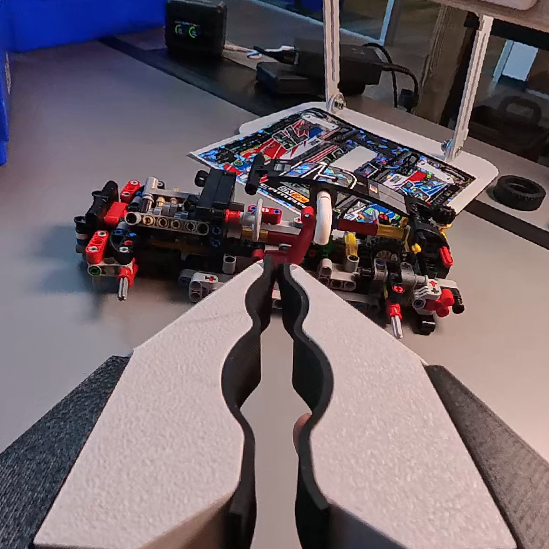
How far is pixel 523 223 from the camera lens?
0.429 meters

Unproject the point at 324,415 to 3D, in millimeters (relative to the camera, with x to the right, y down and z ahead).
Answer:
(9, 24, 82)

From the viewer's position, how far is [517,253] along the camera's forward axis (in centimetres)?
38.6

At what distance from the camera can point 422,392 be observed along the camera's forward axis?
87 millimetres

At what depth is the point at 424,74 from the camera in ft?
8.593

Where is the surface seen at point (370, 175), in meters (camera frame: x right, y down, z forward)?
(0.087, -0.082, 0.448)

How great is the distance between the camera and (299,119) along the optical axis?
51.9 cm

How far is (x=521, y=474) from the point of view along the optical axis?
0.233 feet

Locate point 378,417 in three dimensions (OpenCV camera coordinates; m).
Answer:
(0.018, 0.024, 0.081)

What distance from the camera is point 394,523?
6.4cm

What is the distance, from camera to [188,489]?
6.9cm

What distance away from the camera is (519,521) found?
0.211ft
